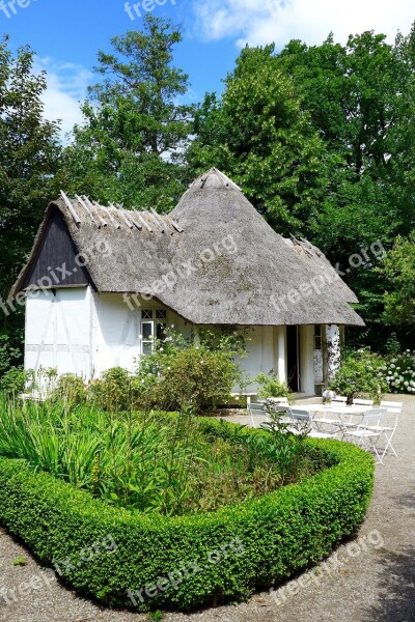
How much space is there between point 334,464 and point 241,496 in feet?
5.39

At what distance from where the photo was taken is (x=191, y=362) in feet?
45.6

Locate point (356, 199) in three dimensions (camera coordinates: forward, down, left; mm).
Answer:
(26984, -5332, -7117)

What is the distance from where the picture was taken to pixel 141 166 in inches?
1278

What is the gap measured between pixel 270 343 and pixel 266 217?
10.2 m

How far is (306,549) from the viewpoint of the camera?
18.0 ft

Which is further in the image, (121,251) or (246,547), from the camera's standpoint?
(121,251)

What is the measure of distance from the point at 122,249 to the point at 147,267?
34.9 inches

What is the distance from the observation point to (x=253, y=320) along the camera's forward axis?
15328 mm

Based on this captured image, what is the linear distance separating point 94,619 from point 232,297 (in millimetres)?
11693

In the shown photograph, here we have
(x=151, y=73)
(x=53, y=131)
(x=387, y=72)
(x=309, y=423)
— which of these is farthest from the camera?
(x=151, y=73)

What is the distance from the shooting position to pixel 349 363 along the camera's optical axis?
18.5m

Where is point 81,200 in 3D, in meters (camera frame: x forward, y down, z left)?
(16.89, -3.31, 3.77)

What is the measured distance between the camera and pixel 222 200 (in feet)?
63.7

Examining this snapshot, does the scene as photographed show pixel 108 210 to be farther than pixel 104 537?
Yes

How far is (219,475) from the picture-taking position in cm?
625

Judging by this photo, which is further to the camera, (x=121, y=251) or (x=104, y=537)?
(x=121, y=251)

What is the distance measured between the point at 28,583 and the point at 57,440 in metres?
1.74

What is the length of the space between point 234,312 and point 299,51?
76.5 feet

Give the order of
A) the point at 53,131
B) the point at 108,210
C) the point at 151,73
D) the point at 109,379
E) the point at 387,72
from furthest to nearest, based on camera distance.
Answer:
the point at 151,73 → the point at 387,72 → the point at 53,131 → the point at 108,210 → the point at 109,379

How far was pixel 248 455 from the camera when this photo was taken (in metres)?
6.84

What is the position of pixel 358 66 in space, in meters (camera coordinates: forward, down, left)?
(30.47, -13.19, -8.15)

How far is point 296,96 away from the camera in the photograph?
1114 inches
